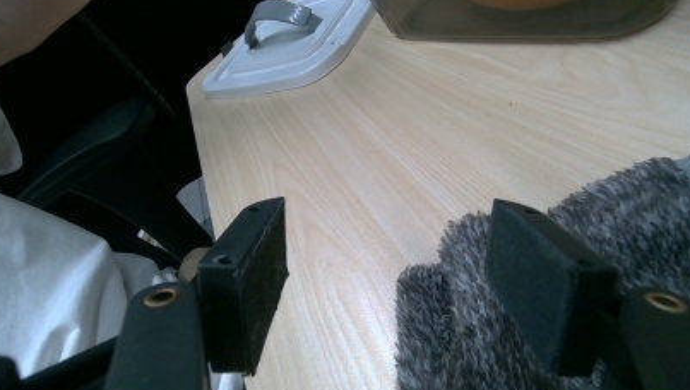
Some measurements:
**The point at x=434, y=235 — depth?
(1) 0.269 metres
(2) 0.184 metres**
(2) 0.184 metres

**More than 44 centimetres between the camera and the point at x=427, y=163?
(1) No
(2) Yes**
(1) No

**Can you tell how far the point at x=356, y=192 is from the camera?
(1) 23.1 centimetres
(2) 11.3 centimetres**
(1) 23.1 centimetres

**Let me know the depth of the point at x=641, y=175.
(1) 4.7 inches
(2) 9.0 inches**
(1) 4.7 inches

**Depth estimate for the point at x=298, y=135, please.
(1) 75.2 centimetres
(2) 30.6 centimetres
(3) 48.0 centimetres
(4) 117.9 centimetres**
(2) 30.6 centimetres

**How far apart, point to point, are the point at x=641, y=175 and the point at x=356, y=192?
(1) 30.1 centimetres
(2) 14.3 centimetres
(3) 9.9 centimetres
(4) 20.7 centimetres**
(2) 14.3 centimetres

